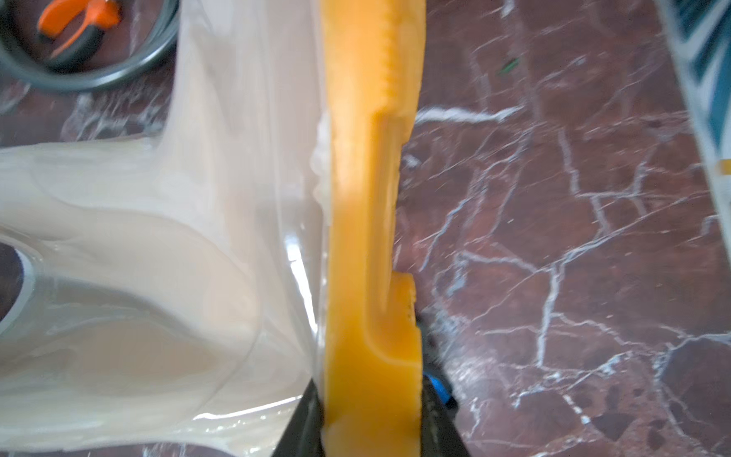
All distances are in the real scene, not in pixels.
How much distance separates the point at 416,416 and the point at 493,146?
0.744 feet

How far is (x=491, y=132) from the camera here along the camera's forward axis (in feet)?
0.801

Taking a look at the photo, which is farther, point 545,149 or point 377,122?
point 545,149

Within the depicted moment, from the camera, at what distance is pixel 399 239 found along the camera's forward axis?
0.834ft

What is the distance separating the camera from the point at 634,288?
23.0cm

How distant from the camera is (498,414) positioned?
24.4cm

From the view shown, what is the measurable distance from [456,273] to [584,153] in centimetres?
14.3

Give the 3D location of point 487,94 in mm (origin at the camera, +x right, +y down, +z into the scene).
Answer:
(107, -110, 244)

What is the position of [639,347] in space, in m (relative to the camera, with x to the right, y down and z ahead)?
(0.229, 0.092, 0.230)

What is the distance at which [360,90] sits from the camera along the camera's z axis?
6.4 cm

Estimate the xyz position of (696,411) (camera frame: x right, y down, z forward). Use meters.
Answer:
(0.271, 0.140, 0.225)

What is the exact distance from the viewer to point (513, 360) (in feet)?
0.796

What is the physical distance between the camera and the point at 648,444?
0.230 metres

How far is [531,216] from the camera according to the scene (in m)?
0.240

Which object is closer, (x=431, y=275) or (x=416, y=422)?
(x=416, y=422)

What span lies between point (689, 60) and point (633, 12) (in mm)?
99

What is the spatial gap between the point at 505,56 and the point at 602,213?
0.150 m

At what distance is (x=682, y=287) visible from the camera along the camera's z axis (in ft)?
0.741

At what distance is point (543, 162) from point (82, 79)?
42.5 centimetres

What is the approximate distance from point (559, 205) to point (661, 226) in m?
0.080
